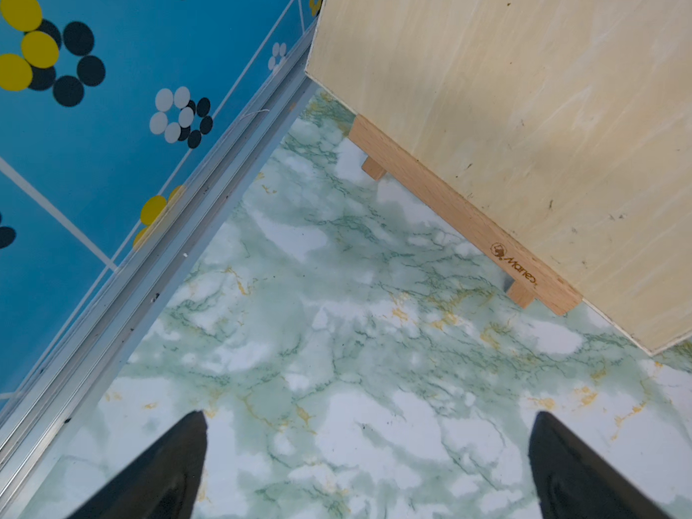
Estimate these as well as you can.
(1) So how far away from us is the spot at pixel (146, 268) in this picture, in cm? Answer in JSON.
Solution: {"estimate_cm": 29.3}
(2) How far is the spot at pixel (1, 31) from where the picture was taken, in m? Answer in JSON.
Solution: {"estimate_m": 0.161}
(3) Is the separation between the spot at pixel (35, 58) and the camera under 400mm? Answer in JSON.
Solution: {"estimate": true}
